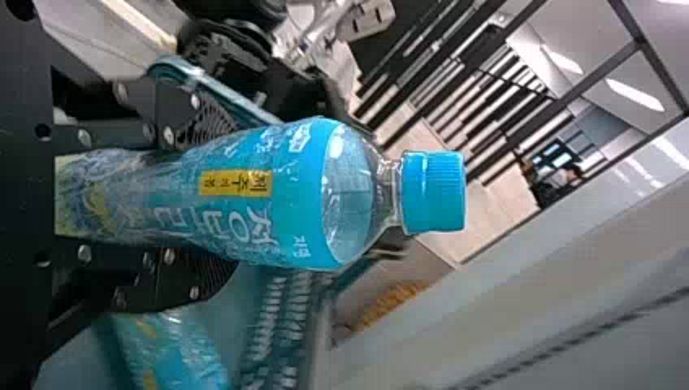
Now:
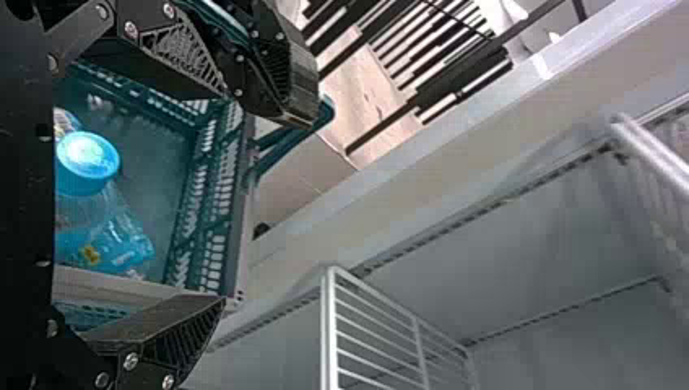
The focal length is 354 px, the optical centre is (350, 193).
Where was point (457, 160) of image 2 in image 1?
[570, 270]
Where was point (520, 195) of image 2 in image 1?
[659, 307]
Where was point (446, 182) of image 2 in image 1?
[557, 295]
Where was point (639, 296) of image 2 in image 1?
out of view
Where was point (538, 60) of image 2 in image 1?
[665, 151]
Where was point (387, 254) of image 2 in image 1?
[487, 375]
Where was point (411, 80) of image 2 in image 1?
[468, 143]
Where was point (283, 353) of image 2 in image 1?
out of view
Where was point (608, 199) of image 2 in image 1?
out of view
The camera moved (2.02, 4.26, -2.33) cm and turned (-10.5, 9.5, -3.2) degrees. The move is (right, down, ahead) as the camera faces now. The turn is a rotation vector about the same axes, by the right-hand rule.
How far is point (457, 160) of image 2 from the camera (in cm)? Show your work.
In image 1: (570, 270)
Lens distortion: small
Without the rotation = (570, 270) rotated by (10.5, -9.5, 3.2) degrees = (489, 210)
Shift in y = 210 − 160 = 50 px
Pixels from centre = 210 − 193 = 17 px
Depth = (focal length × move down − pixels from centre × move ahead) / shift = (354 × 4.26 − 17 × (-2.33)) / 50 = (1508.04 − (-39.61)) / 50 = 1547.65 / 50 = 31.0 cm
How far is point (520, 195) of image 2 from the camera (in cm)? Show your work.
In image 1: (659, 307)
Lens distortion: small
Without the rotation = (659, 307) rotated by (10.5, -9.5, 3.2) degrees = (554, 243)
Shift in y = 243 − 195 = 48 px
Pixels from centre = 243 − 193 = 50 px
Depth = (focal length × move down − pixels from centre × move ahead) / shift = (354 × 4.26 − 50 × (-2.33)) / 48 = (1508.04 − (-116.5)) / 48 = 1624.54 / 48 = 33.8 cm
